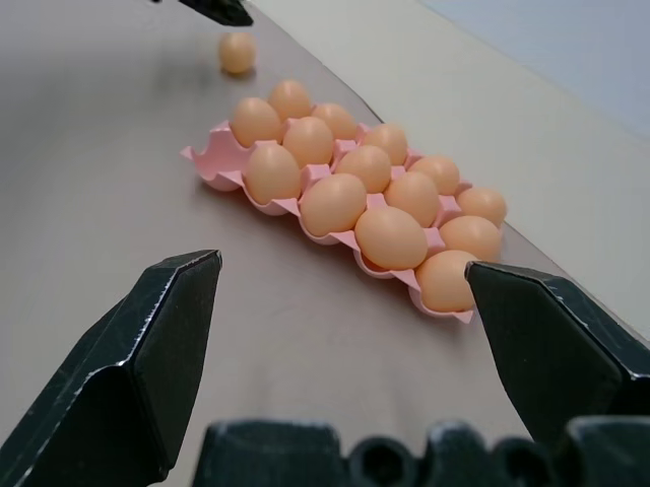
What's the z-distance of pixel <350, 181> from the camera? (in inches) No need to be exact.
The camera is 11 inches from pixel <350, 181>.
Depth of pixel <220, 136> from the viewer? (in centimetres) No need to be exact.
About 31 centimetres.
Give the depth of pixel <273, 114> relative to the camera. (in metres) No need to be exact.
That's 0.33 metres.
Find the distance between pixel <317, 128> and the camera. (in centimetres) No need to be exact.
Roughly 31 centimetres.
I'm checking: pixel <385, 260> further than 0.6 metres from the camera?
no
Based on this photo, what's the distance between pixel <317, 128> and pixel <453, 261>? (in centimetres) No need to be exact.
It's about 14 centimetres.
